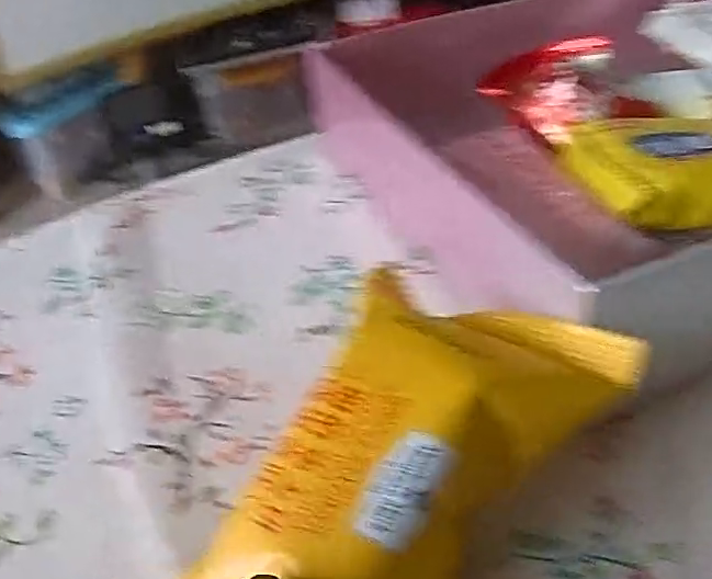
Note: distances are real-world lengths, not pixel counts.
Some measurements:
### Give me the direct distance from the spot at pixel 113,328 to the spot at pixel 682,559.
roughly 20.0 cm

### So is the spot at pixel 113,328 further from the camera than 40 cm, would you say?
Nope.

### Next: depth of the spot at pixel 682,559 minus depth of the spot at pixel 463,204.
I'd say -5.5 cm.

